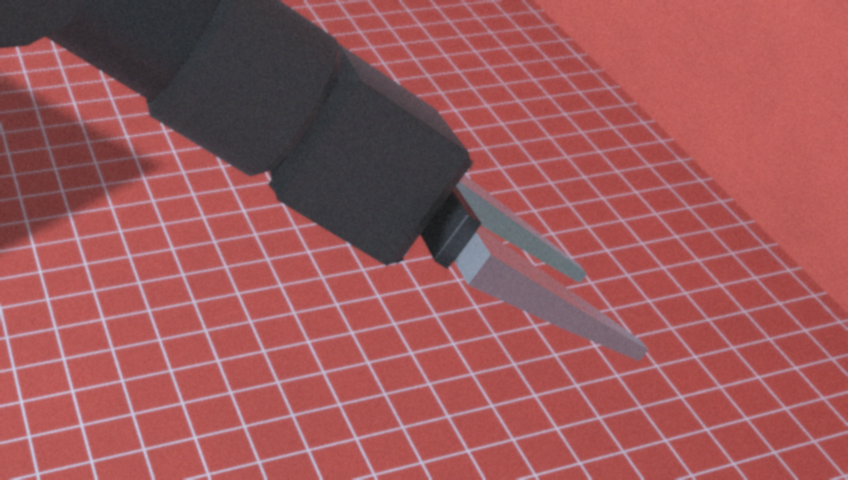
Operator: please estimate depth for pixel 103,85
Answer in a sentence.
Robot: I'd say 931 mm.
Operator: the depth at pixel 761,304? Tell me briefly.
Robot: 788 mm from the camera.
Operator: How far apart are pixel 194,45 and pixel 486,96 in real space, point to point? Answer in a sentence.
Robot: That's roughly 606 mm.
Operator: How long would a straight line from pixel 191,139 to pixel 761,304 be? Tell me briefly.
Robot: Looks like 492 mm.
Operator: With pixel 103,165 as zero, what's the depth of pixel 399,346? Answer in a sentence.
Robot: My estimate is -120 mm.
